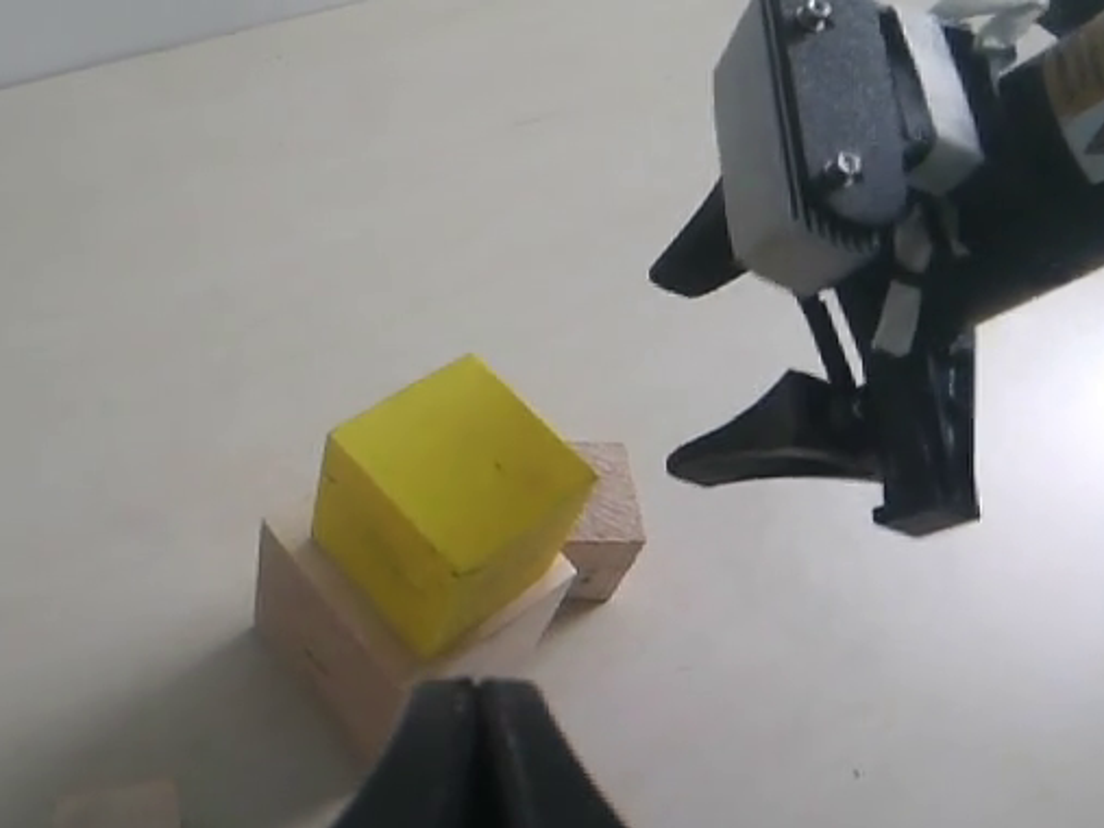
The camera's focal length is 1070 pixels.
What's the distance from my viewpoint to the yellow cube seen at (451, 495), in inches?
12.3 inches

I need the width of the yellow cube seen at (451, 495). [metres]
0.080 metres

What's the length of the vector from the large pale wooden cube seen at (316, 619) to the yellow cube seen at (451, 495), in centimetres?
8.6 centimetres

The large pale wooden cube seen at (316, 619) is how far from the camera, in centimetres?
37.0 centimetres

